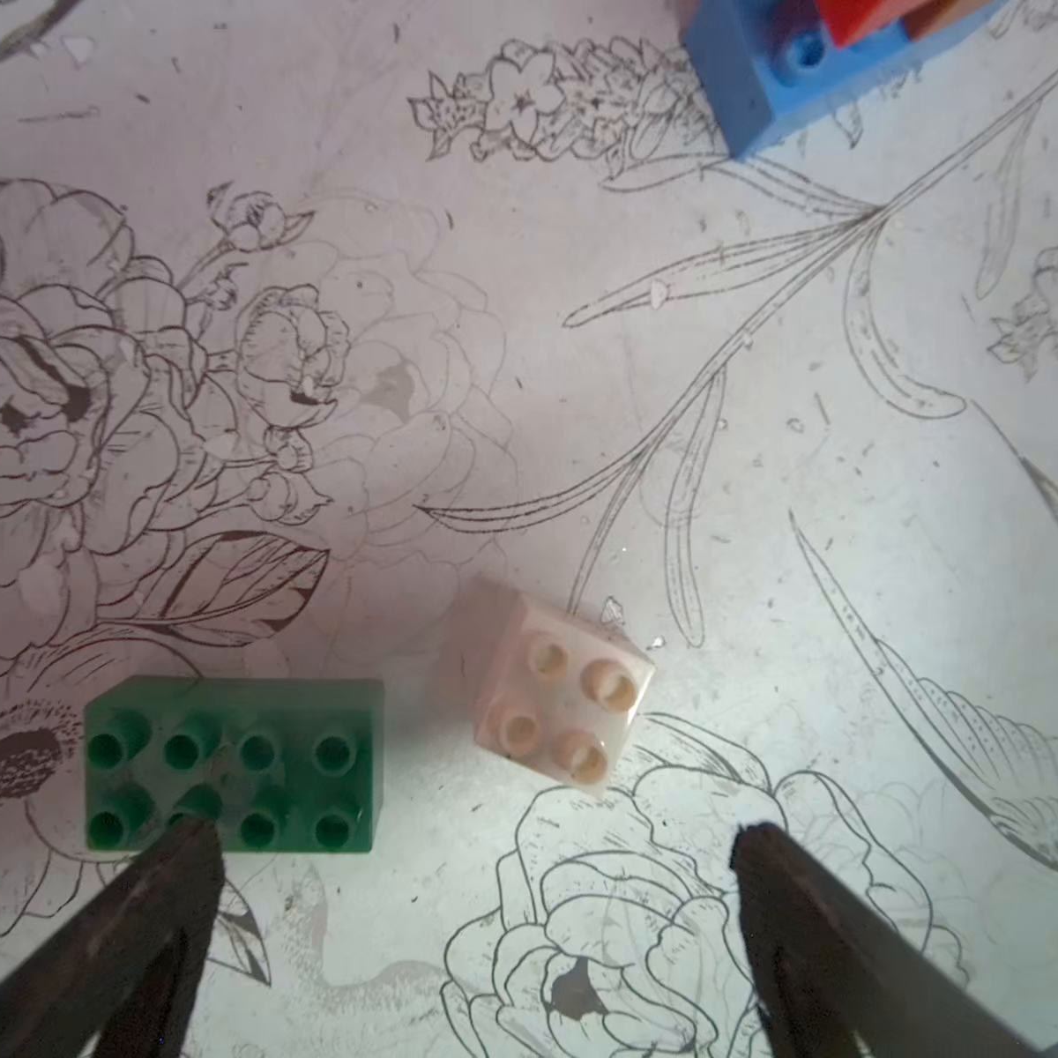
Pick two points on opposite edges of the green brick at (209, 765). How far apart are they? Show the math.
Physical size ≈ 6.2 cm
Opposite edges: (84, 765), (382, 766)
Size in the image = √((382 − 84)² + (766 − 765)²) = 298 px
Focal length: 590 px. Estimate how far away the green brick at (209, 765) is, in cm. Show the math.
Depth = focal length × physical size / size in the image = 590 × 6.2 / 298 = 12.3 cm
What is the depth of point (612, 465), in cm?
14.9
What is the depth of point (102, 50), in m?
0.14
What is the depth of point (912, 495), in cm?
15.2
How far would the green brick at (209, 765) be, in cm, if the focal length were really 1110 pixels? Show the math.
Depth = focal length × physical size / size in the image = 1110 × 6.2 / 298 = 23.1 cm
